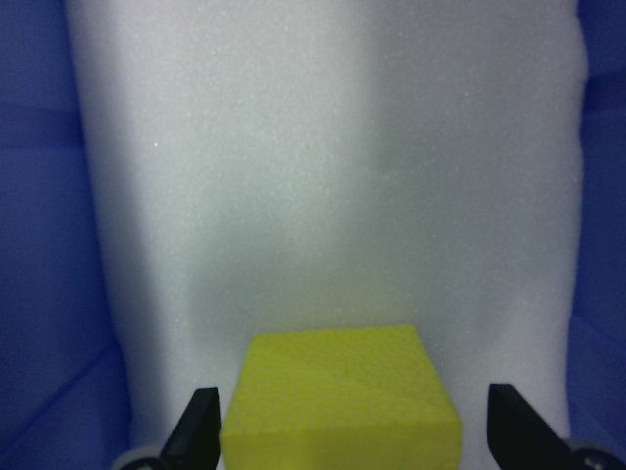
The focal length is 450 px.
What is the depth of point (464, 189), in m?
0.16
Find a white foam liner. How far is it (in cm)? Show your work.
Position in the image: (322, 166)
Edge pixels: (100, 235), (577, 235)
Span in the image = 577 − 100 = 477 px
Physical span ≈ 17.6 cm
Depth = focal length × physical span / span in the image = 450 × 17.6 / 477 = 16.6 cm
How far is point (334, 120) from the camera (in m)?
0.16
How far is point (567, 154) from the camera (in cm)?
16.2
